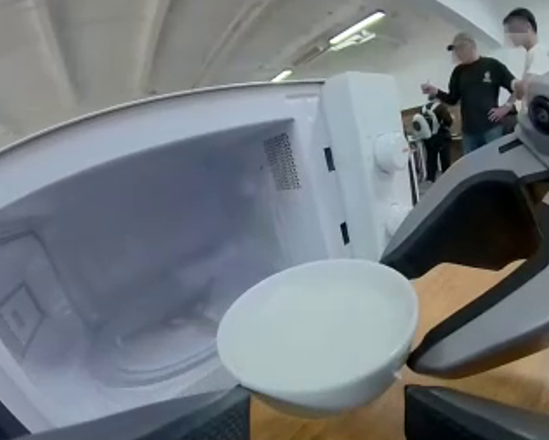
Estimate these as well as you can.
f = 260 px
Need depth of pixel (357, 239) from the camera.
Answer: 27.5 cm from the camera.
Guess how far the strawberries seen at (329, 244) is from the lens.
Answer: I can't see the strawberries here.
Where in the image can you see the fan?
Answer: I don't see the fan anywhere in the frame.
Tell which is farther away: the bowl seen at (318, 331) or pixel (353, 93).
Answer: My answer is pixel (353, 93).
